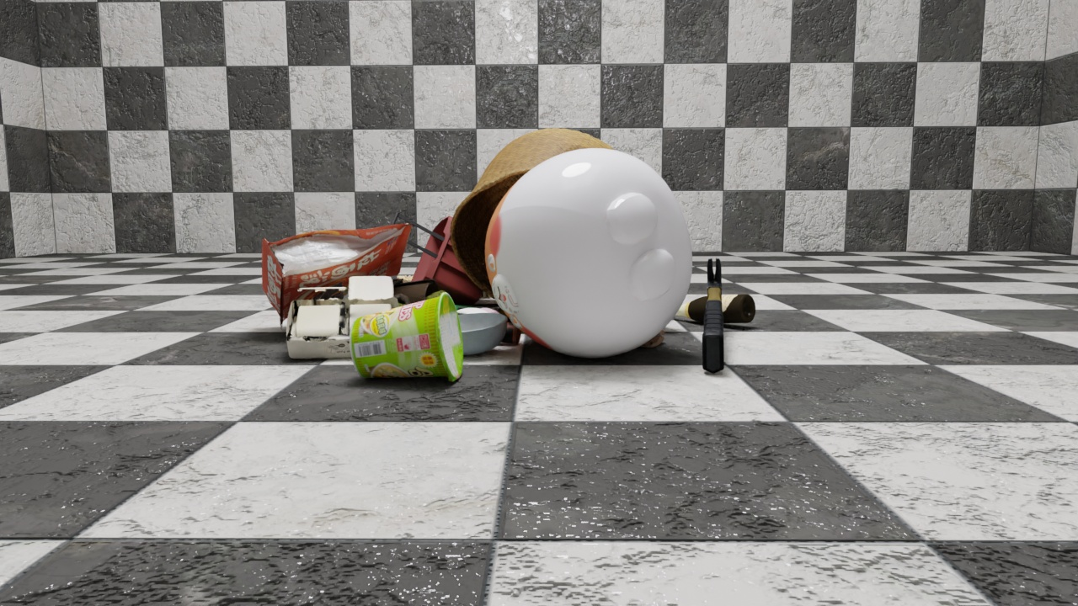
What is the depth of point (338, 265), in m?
1.165
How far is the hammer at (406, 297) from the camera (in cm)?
110.9
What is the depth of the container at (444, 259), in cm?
140.9
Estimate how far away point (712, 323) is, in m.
1.026
